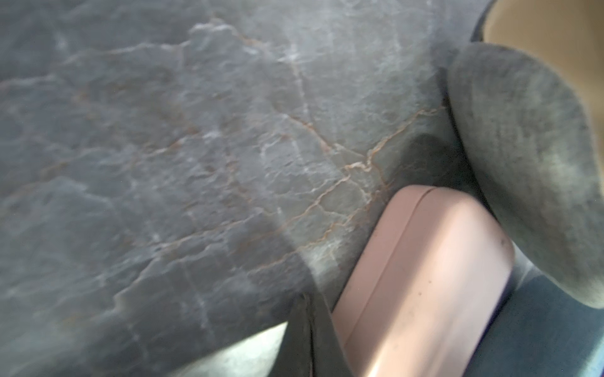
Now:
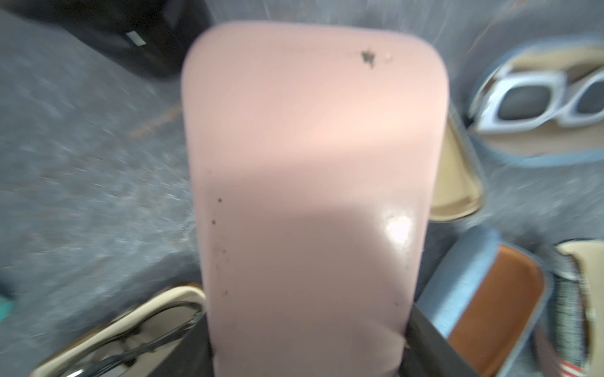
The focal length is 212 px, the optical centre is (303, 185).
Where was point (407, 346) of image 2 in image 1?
moved
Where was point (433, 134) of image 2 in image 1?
moved
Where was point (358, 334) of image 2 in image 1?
moved
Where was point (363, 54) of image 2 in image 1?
moved
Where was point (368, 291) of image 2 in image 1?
moved
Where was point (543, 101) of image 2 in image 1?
out of view
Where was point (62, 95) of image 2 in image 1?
out of view
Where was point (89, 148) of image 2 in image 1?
out of view
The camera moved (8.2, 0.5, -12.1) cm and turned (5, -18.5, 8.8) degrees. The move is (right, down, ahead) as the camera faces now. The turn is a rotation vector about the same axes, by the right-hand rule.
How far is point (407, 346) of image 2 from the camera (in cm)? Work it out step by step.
Match in image 1: it moved, so can't triangulate
Estimated depth ≈ 6.4 cm
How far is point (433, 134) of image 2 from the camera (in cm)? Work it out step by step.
Match in image 1: it moved, so can't triangulate
Estimated depth ≈ 5.5 cm
